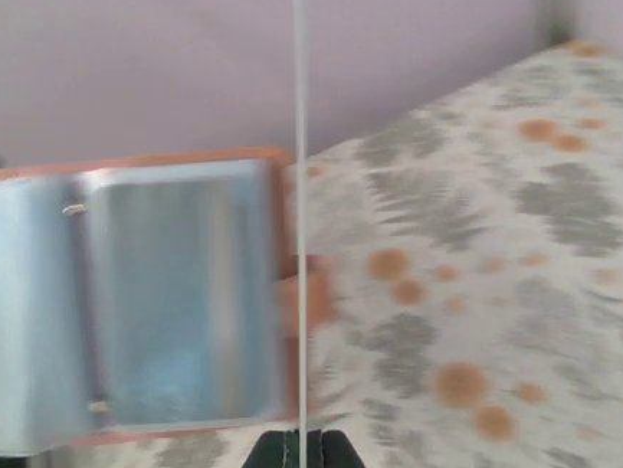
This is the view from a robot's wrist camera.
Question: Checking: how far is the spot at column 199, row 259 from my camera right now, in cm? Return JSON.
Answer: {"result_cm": 22.3}

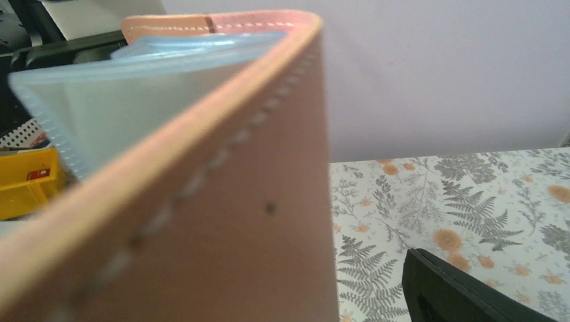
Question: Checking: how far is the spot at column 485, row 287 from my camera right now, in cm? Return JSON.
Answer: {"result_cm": 6.4}

